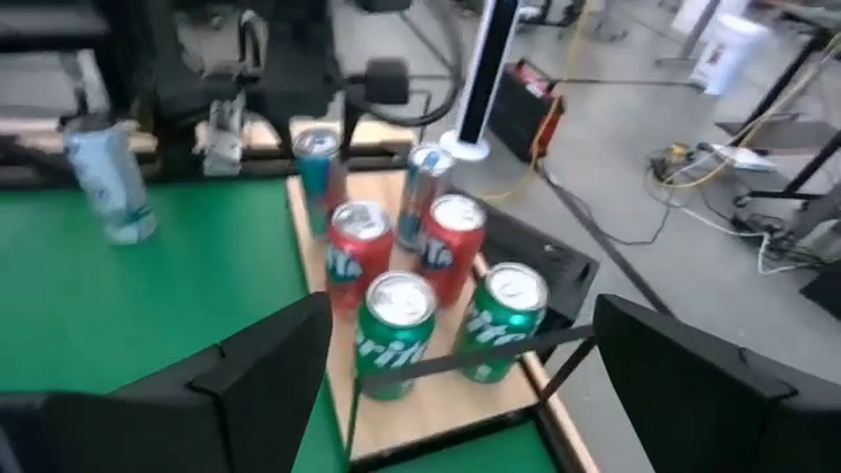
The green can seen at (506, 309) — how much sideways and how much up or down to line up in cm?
Right: 5.6 cm, down: 12.5 cm
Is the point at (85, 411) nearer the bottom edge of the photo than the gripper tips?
Yes
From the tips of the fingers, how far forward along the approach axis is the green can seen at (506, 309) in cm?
Around 21.4 cm
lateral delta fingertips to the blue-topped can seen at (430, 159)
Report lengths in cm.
Left: 0.7 cm
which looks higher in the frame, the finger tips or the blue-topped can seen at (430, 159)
The blue-topped can seen at (430, 159)
